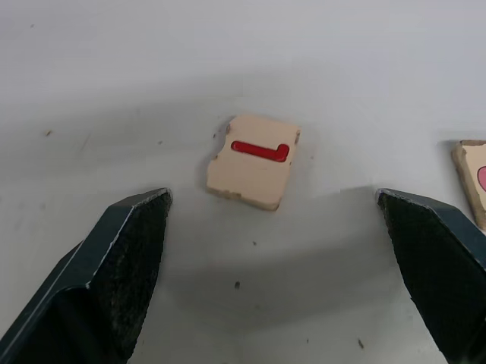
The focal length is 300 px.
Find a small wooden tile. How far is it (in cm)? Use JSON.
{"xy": [250, 170], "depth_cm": 10.8}
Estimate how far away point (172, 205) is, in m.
0.10
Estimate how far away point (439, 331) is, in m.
0.07
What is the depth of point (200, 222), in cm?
9.9
